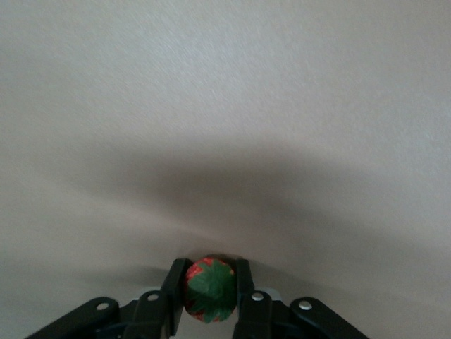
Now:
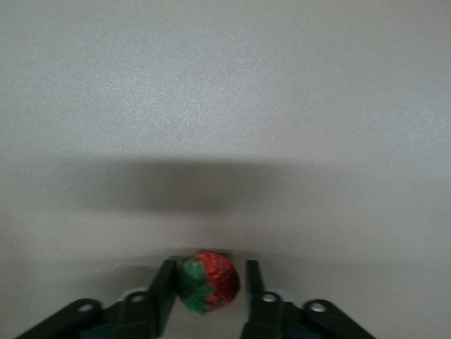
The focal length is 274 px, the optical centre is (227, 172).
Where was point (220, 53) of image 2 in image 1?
out of view
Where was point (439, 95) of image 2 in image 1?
out of view
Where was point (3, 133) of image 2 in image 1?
out of view
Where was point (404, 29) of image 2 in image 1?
out of view
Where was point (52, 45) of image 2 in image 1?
out of view
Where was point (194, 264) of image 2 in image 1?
moved
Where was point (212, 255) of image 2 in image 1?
moved
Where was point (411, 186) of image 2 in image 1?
[343, 22]
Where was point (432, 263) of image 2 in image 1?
[346, 138]
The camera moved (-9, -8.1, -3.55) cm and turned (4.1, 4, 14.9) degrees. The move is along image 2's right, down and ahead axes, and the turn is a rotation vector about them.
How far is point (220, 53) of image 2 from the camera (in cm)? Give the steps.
In image 1: out of view, so can't triangulate
Depth ≈ 15.0 cm
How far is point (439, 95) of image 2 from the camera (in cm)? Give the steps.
In image 1: out of view, so can't triangulate
Depth ≈ 16.7 cm
